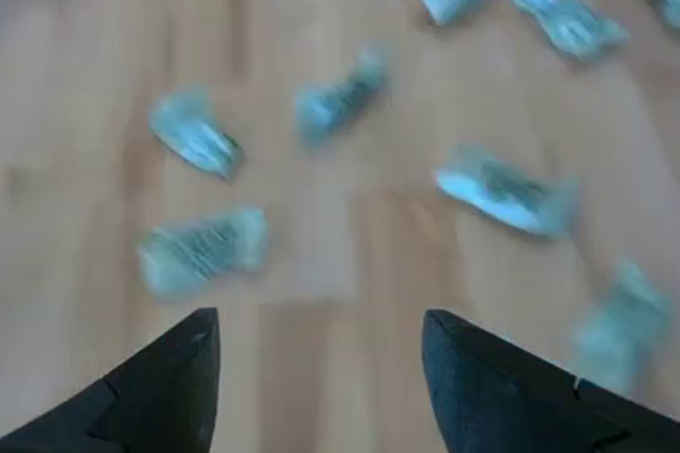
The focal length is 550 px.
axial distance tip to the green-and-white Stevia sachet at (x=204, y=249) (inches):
5
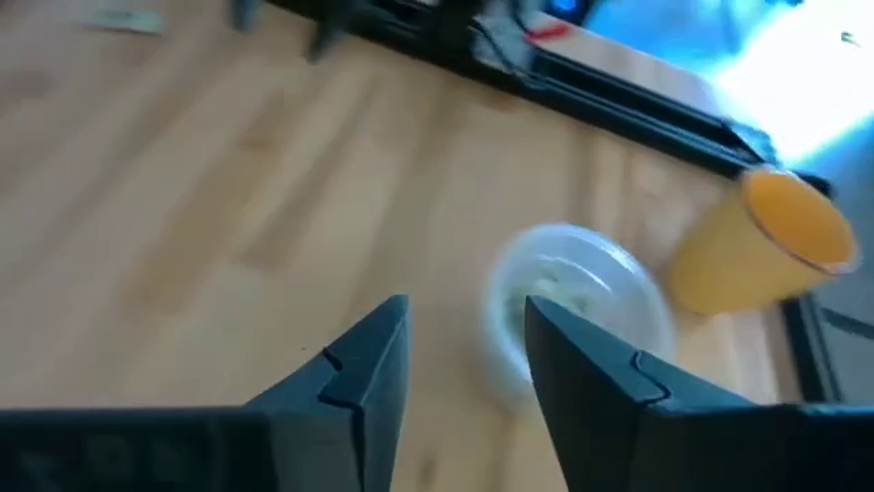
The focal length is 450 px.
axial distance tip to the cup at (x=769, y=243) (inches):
7
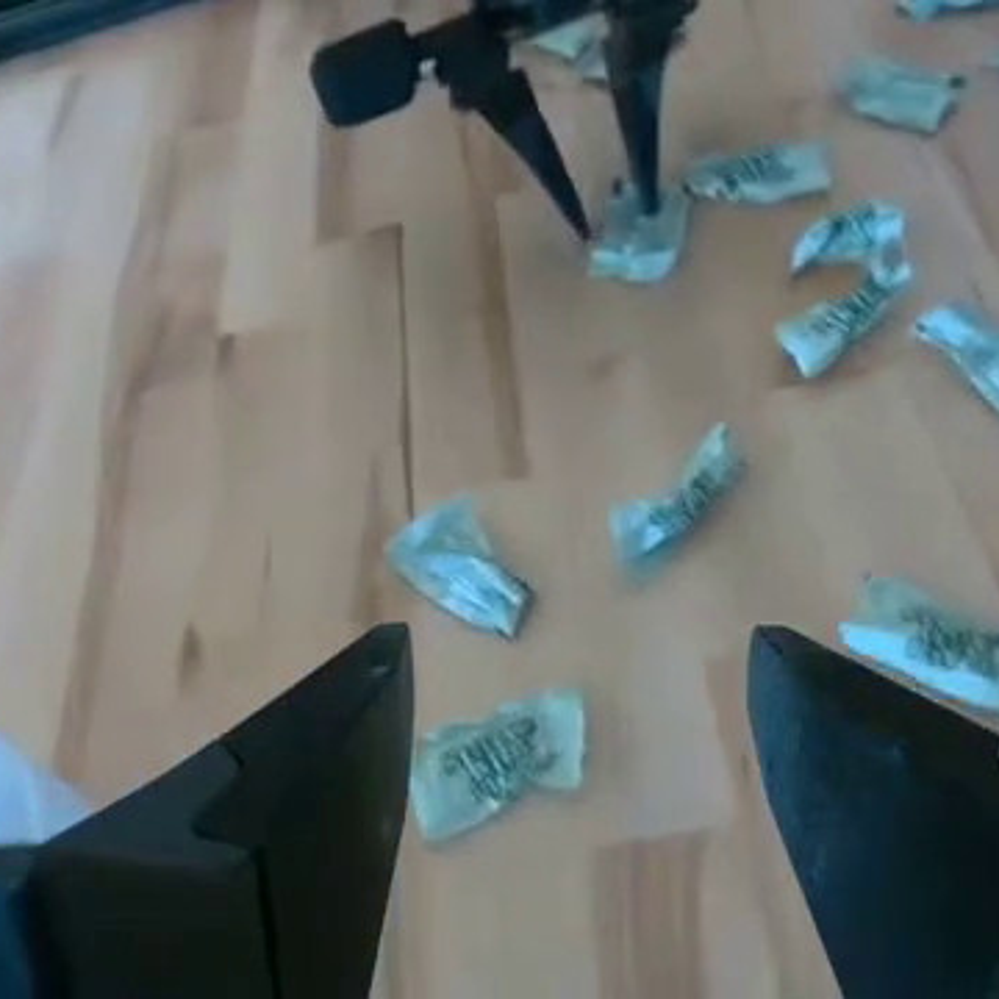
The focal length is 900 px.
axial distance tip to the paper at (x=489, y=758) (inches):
5
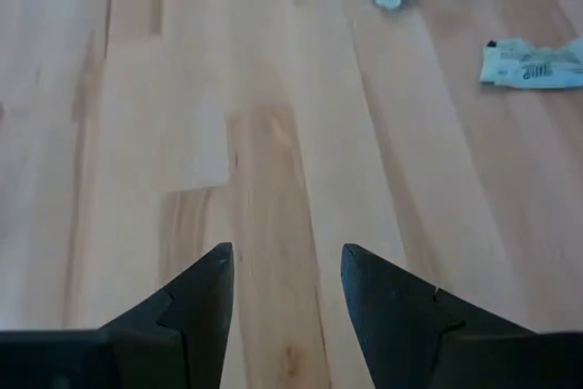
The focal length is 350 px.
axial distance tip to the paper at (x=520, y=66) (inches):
4
